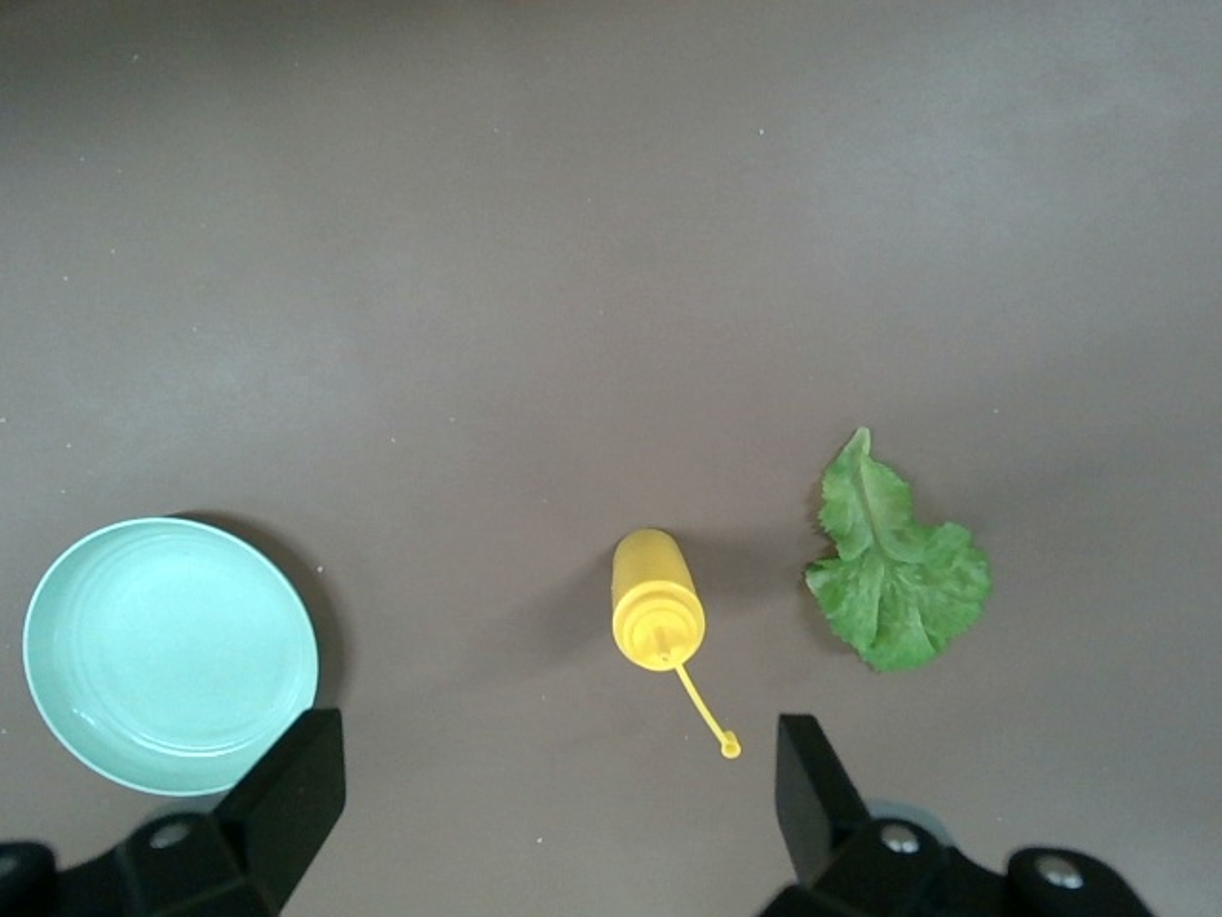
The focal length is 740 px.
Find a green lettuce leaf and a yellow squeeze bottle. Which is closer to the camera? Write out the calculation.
Green lettuce leaf: at (888, 566), depth ≈ 51.0 cm
Yellow squeeze bottle: at (655, 598), depth ≈ 37.3 cm
Compare the depths: 37.3 < 51.0
Closer: yellow squeeze bottle
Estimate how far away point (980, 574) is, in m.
0.511
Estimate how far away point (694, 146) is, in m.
0.479
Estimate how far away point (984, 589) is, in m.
0.513
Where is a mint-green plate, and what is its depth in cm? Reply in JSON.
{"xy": [168, 652], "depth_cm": 51.8}
